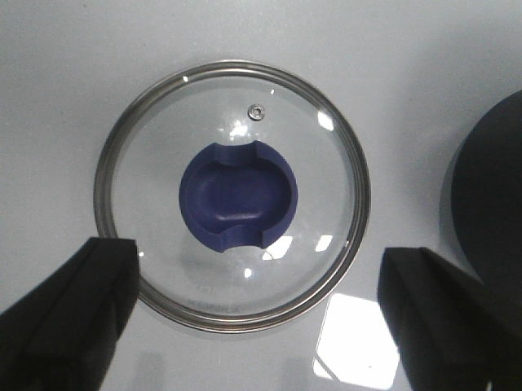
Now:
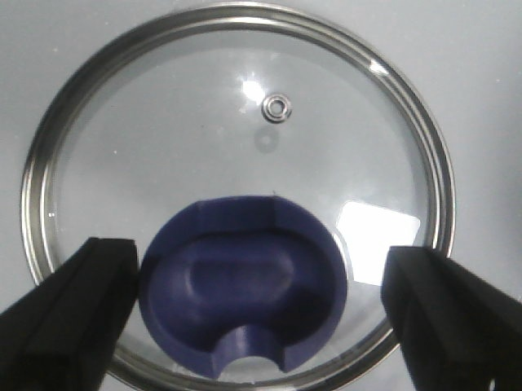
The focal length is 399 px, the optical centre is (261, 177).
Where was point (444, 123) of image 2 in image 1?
[359, 130]
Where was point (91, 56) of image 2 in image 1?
[147, 88]
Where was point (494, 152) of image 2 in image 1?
[391, 148]
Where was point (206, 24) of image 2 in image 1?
[215, 71]
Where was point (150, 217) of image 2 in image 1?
[175, 188]
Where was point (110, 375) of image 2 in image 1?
[141, 301]
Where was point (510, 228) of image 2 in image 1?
[409, 198]
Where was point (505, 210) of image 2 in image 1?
[404, 186]
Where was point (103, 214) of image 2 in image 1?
[145, 186]
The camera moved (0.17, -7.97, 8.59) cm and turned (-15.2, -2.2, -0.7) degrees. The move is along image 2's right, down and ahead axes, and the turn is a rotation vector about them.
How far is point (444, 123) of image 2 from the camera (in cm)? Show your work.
Same point in image 1: (359, 130)
Lens distortion: small
With the camera's turn undone = (359, 130) rotated by (15.2, 2.2, 0.7) degrees = (384, 17)
Disparity in y = 17 − 123 = -106 px
Pixels from centre = 17 − 177 = -160 px
Depth = (focal length × move down − pixels from centre × move ahead) ÷ disparity = (399 × (-7.97) − (-160) × 8.59) ÷ (-106) = (-3180.03 − (-1374.4)) ÷ (-106) = -1805.63 ÷ (-106) = 17.0 cm
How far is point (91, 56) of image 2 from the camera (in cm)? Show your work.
Same point in image 1: (147, 88)
Lens distortion: small
With the camera's turn undone = (147, 88) rotated by (15.2, 2.2, 0.7) degrees = (155, -33)
Disparity in y = -33 − 56 = -89 px
Pixels from centre = -33 − 177 = -210 px
Depth = (focal length × move down − pixels from centre × move ahead) ÷ disparity = (399 × (-7.97) − (-210) × 8.59) ÷ (-89) = (-3180.03 − (-1803.9)) ÷ (-89) = -1376.13 ÷ (-89) = 15.5 cm
